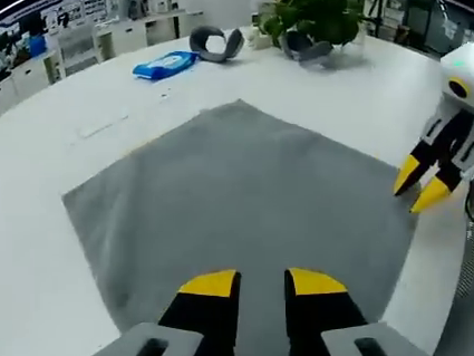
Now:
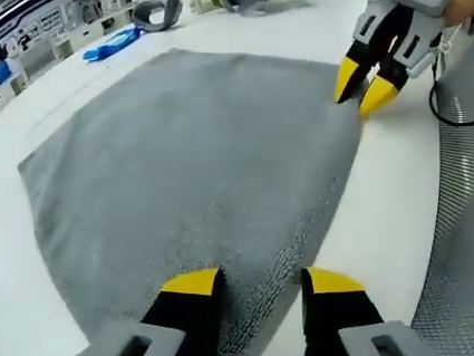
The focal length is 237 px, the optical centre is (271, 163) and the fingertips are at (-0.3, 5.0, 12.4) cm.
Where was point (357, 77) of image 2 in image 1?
[416, 174]
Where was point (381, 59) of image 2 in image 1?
[440, 160]
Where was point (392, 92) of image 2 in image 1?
[444, 192]
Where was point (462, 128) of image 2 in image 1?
out of view
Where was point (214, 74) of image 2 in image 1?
[283, 146]
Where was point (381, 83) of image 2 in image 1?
[437, 184]
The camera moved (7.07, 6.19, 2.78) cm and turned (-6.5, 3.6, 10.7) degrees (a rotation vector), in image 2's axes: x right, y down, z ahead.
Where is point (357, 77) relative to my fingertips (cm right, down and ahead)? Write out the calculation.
Match in image 1: (416, 174)
Lens distortion: too large to triangulate
Estimated depth ≈ 22.0 cm
Right of the camera ≈ 8.8 cm
Down from the camera ≈ -8.8 cm
From the fingertips = (right, down, depth) - fingertips = (8.8, -8.8, 22.0) - (-0.3, 5.0, 12.4) = (9.1, -13.8, 9.6) cm
Between the fingers? no
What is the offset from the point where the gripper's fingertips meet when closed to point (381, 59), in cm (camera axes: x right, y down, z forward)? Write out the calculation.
Match in image 1: (440, 160)
Lens distortion: too large to triangulate
Estimated depth ≈ 21.8 cm
Right of the camera ≈ 12.0 cm
Down from the camera ≈ -11.2 cm
From the fingertips = (right, down, depth) - fingertips = (12.0, -11.2, 21.8) - (-0.3, 5.0, 12.4) = (12.3, -16.2, 9.4) cm
Between the fingers? no
